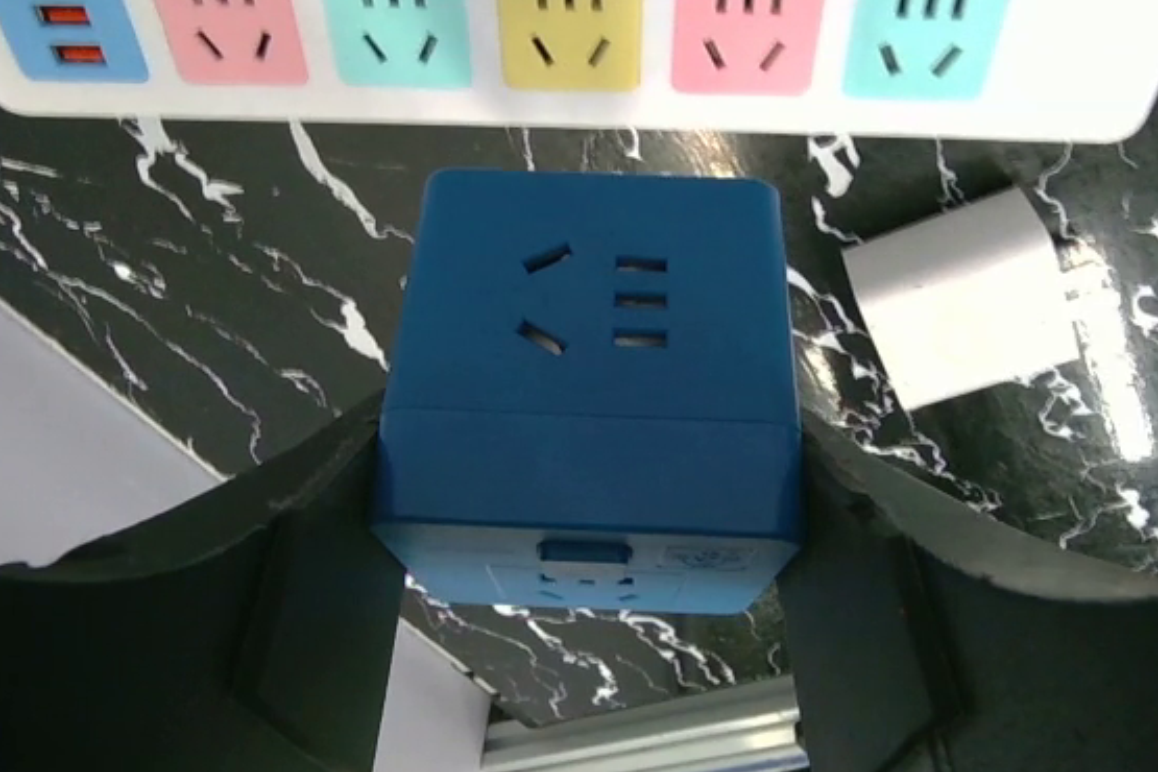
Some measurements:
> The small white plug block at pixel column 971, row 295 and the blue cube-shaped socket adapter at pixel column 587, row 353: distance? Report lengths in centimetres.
16 centimetres
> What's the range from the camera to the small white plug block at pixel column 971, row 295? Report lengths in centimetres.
24 centimetres
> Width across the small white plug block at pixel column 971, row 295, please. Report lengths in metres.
0.06 metres
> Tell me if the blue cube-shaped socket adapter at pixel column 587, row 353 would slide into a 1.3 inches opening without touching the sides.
no
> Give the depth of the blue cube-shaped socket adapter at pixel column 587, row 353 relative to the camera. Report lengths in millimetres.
114 millimetres
